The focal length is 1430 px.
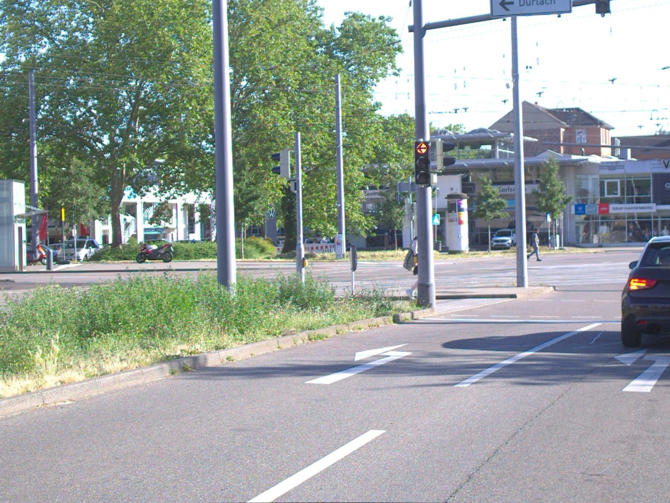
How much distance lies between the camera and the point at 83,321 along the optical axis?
17.7 meters

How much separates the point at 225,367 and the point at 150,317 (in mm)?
3013

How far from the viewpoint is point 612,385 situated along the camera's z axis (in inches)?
551

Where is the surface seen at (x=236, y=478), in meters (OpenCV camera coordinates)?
(-0.60, 1.37, 8.75)

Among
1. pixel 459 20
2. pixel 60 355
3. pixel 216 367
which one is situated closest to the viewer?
pixel 60 355

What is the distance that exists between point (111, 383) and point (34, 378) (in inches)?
38.0

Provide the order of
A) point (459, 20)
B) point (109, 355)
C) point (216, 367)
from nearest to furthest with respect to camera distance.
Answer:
1. point (216, 367)
2. point (109, 355)
3. point (459, 20)

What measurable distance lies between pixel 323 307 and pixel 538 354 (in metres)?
7.46

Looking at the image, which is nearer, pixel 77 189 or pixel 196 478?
pixel 196 478

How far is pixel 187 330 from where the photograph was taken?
17136 mm

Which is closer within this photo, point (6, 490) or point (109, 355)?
point (6, 490)

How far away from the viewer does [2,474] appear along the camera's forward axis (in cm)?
885

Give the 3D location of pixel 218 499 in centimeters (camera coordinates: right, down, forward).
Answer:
(-65, 137, 800)

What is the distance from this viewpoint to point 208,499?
8.05 meters

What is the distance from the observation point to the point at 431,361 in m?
16.3

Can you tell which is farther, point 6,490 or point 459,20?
point 459,20

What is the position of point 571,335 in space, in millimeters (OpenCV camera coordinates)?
(3299, 1158, 20023)

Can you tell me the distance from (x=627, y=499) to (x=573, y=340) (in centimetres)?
1118

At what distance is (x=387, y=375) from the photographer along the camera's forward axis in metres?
14.7

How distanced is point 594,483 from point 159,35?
7273cm

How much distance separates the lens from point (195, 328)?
17.1m

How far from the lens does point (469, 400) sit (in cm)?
1259

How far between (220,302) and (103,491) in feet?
35.2
